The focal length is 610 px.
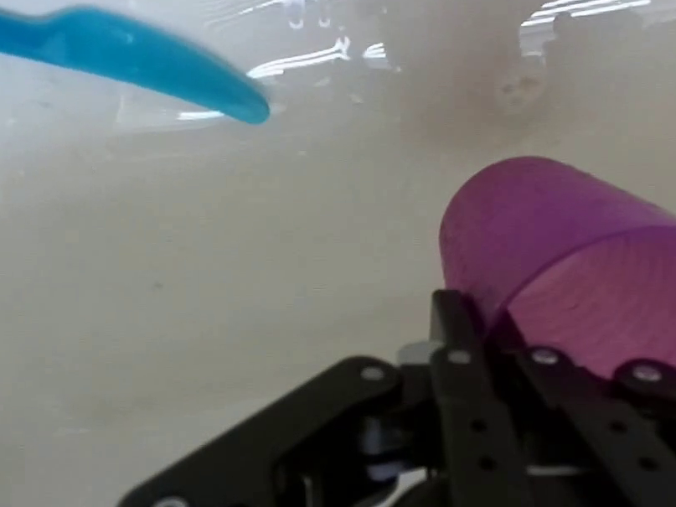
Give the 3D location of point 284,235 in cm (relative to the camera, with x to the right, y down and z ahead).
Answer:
(-2.5, -0.9, 28.9)

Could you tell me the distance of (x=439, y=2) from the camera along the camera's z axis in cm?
21.7

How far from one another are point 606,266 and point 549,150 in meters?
0.081

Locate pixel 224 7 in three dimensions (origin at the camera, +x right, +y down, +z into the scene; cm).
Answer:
(-3.9, -8.4, 21.4)

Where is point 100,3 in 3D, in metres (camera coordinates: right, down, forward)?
(-0.080, -0.084, 0.210)

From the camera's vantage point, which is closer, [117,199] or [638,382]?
[638,382]

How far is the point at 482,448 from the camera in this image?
0.296 ft

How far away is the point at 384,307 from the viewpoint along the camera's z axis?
1.074ft

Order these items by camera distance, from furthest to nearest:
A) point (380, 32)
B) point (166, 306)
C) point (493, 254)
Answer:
point (166, 306) > point (380, 32) > point (493, 254)

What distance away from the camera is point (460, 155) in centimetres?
26.5

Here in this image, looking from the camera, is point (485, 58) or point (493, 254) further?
point (485, 58)

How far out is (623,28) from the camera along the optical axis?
0.751ft

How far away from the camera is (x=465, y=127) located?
255 mm

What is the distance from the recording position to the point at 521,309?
22.3 centimetres

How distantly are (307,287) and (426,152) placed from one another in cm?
9.6

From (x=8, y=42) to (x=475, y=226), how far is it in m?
0.169

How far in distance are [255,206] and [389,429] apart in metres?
0.172

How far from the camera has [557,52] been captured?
0.234m

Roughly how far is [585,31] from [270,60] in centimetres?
11.7

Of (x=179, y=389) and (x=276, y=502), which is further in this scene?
(x=179, y=389)

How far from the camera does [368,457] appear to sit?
122mm

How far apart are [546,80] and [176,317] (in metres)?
0.210

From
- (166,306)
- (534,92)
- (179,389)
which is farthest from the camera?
(179,389)
